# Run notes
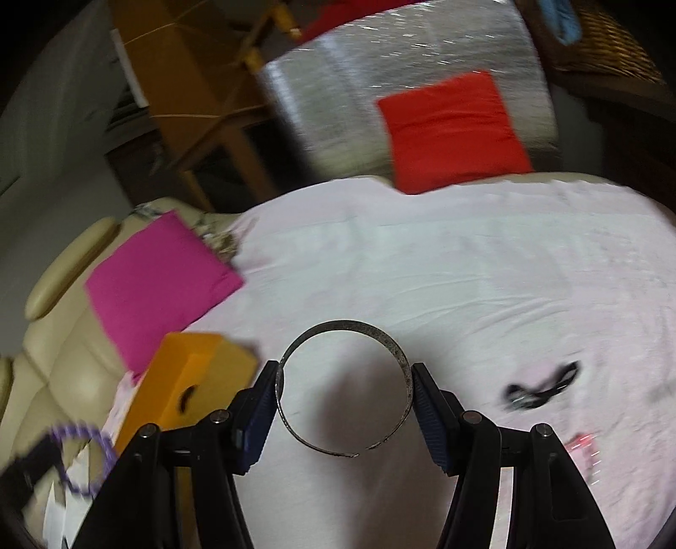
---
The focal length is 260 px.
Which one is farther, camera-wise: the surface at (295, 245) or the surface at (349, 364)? The surface at (295, 245) is further.
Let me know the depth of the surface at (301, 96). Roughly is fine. Roughly 0.77 metres from the viewpoint.
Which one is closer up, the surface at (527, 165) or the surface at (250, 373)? The surface at (250, 373) is in front.
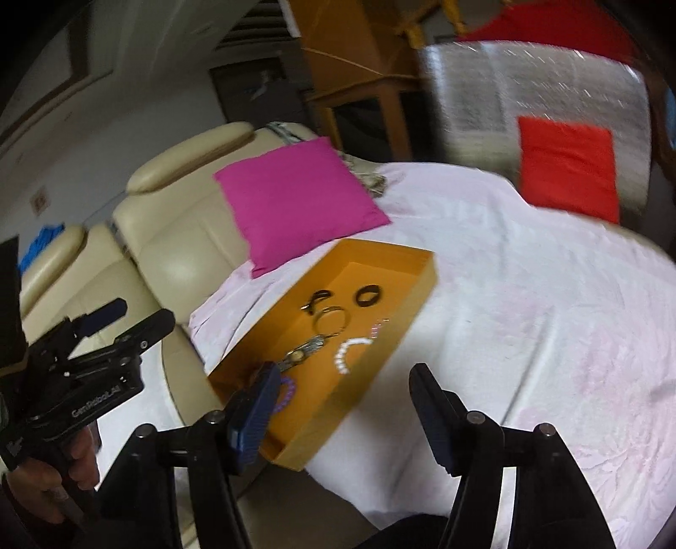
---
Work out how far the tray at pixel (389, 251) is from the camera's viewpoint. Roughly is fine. Somewhere near 0.45 metres.
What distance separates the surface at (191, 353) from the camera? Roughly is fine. I'd say 0.56 metres.
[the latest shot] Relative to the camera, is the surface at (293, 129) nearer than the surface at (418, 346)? no
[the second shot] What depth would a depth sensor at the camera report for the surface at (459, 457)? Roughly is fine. Close to 0.06 metres.
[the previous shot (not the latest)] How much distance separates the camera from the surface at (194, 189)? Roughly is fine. 0.96 metres, roughly.
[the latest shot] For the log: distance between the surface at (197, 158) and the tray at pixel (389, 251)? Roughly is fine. Just about 0.75 metres.
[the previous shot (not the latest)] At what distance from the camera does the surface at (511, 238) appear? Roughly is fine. Close to 0.30 metres.
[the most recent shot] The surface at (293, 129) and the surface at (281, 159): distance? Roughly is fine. Roughly 0.47 metres.
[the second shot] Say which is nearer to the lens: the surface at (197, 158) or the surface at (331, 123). Closer: the surface at (197, 158)
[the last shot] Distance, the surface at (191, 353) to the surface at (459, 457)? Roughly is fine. approx 0.65 metres
